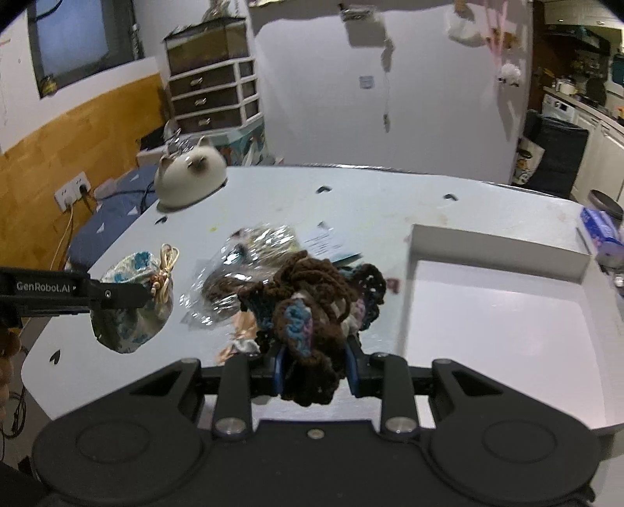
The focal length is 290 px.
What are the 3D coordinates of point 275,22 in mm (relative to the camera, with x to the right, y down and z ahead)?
(-170, -1013, 852)

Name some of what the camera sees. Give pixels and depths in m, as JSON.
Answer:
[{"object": "white tray", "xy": [503, 327], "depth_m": 0.298}, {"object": "peach satin ribbon", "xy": [242, 335], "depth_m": 0.304}, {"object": "paper card", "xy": [323, 243], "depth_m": 0.430}, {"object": "plastic bags", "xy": [249, 265], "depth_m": 0.386}]

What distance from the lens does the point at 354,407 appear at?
261 millimetres

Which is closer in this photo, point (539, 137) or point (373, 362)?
point (373, 362)

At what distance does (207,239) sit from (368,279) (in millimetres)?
402

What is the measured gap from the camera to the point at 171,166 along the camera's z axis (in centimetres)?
53.6

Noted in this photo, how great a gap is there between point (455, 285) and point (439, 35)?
1.012 metres

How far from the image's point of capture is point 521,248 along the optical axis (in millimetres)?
344

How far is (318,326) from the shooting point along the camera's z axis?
0.129m

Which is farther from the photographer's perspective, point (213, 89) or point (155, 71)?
point (155, 71)

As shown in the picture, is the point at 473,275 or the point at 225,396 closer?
the point at 225,396

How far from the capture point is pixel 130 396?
64 millimetres

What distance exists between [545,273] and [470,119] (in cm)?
90.0

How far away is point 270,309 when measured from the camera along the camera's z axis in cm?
15.0

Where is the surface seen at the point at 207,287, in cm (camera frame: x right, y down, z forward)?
(-14.2, 2.2, 35.8)

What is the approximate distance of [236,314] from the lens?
1.174ft

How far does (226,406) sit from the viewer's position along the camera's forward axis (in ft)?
0.222

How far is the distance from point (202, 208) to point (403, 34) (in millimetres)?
970
